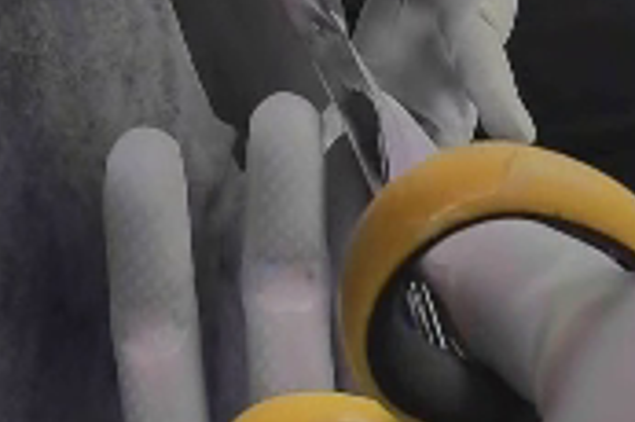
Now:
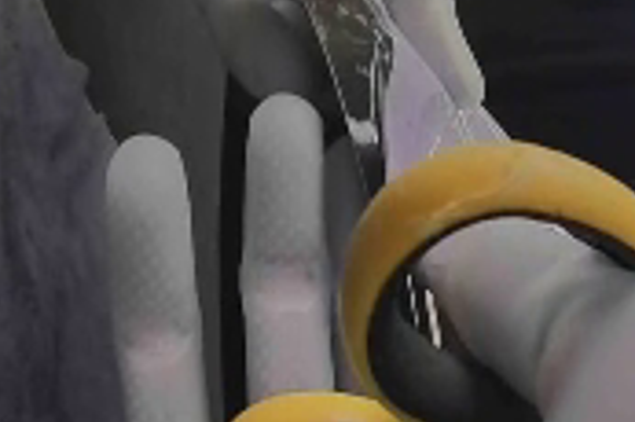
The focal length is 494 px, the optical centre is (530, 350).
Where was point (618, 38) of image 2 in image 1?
out of view
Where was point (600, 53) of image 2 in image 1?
out of view
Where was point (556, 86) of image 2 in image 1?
out of view
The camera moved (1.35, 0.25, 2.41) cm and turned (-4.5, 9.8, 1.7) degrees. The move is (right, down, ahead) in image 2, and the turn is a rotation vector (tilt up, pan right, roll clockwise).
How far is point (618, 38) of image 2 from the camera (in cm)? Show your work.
In image 1: out of view, so can't triangulate
Depth by eye: about 111.7 cm
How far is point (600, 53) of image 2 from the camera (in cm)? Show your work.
In image 1: out of view, so can't triangulate
Depth by eye: about 108.8 cm
